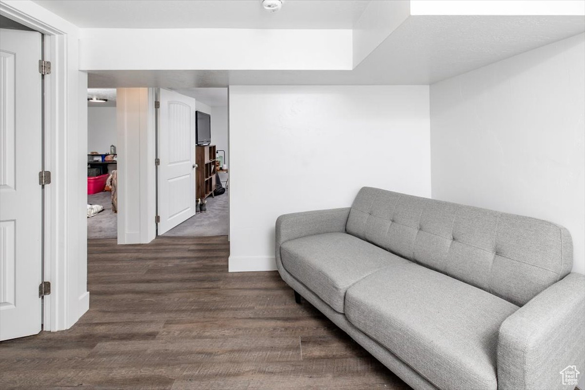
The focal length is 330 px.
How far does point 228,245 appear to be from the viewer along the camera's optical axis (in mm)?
4074

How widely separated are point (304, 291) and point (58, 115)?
1.94 metres

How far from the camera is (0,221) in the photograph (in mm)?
1916

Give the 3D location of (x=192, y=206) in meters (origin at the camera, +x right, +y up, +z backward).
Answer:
(-1.67, -0.19, -5.44)

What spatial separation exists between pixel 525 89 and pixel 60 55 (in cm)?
286

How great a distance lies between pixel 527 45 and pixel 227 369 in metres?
2.40

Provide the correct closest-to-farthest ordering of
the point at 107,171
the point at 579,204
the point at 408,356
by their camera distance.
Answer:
the point at 408,356, the point at 579,204, the point at 107,171

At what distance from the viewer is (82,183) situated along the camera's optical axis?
2.28 meters

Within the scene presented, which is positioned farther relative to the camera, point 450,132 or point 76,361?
point 450,132

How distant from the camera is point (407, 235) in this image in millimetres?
2240

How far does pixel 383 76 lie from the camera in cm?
265

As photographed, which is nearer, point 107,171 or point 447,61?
point 447,61

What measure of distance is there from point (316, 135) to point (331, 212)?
760 mm

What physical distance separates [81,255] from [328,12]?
236 centimetres

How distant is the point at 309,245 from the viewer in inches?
94.3

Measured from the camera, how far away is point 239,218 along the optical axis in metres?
3.11

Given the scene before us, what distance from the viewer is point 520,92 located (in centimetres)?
195

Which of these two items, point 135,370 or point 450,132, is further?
point 450,132

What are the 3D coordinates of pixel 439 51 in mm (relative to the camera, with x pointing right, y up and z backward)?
(881, 859, -1952)

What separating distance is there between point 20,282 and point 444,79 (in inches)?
133

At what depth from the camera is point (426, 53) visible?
6.53 ft

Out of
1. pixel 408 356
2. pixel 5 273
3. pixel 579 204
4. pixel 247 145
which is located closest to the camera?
pixel 408 356

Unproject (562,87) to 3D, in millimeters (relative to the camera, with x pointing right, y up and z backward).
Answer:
(1391, 554, -1680)
